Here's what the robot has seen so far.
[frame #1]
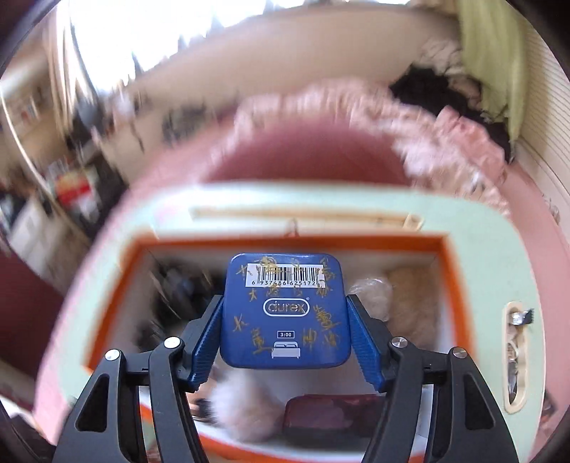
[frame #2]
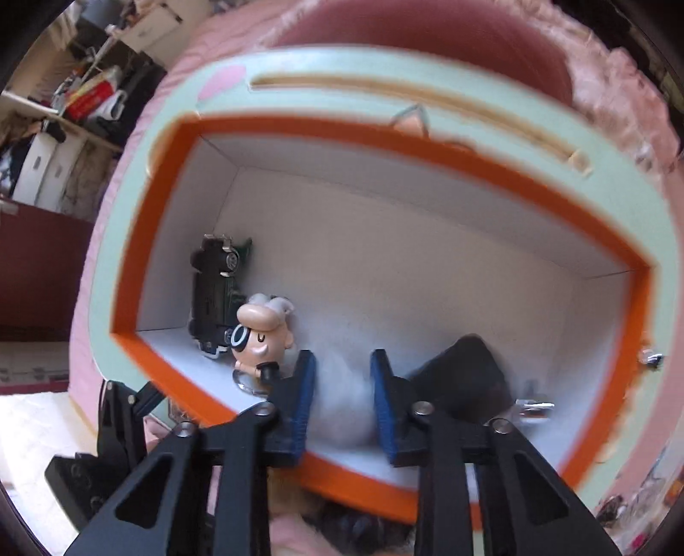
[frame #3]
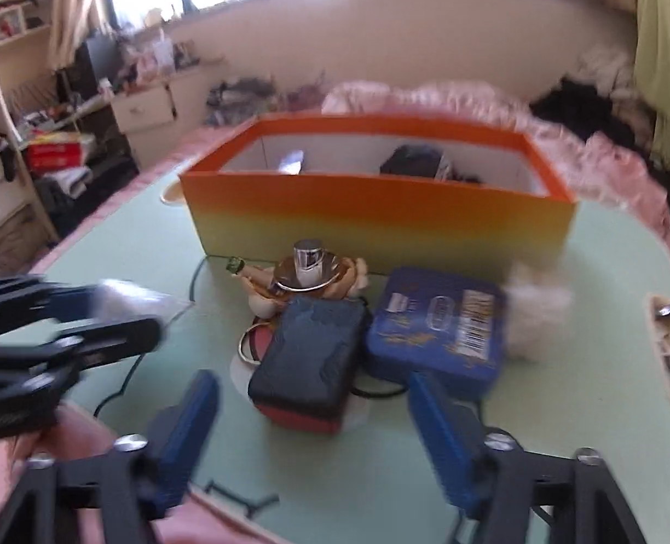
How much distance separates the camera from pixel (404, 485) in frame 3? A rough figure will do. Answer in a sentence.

The estimated depth of pixel (404, 485) in frame 3 from the camera is 115 millimeters.

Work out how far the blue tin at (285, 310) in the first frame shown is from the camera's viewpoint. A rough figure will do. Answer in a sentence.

In camera coordinates, the blue tin at (285, 310) in the first frame shown has a depth of 101 millimeters.

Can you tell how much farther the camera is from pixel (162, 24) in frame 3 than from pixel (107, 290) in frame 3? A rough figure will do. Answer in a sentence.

The distance from the camera to pixel (162, 24) in frame 3 exceeds that to pixel (107, 290) in frame 3 by 1087 millimeters.

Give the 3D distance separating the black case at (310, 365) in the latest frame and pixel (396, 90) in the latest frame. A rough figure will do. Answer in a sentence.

distance from the black case at (310, 365) in the latest frame to pixel (396, 90) in the latest frame is roughly 719 millimeters

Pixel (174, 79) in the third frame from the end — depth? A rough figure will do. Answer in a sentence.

In camera coordinates, pixel (174, 79) in the third frame from the end has a depth of 981 millimeters.

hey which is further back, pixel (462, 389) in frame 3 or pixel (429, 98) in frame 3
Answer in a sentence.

Of the two, pixel (462, 389) in frame 3 and pixel (429, 98) in frame 3, the farther is pixel (429, 98) in frame 3.

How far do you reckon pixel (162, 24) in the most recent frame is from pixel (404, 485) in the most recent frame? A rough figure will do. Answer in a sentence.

A straight line from pixel (162, 24) in the most recent frame to pixel (404, 485) in the most recent frame would be 2012 millimeters long.

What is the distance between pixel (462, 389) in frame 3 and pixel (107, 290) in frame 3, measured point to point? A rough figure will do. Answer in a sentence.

The actual distance between pixel (462, 389) in frame 3 and pixel (107, 290) in frame 3 is close to 184 millimeters.

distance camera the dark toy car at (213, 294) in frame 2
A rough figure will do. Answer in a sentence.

The distance from the camera to the dark toy car at (213, 294) in frame 2 is 138 millimeters.

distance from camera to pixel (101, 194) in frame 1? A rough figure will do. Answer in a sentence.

Along the camera's viewing axis, pixel (101, 194) in frame 1 is 1092 millimeters out.

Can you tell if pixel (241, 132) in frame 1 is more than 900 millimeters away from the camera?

No

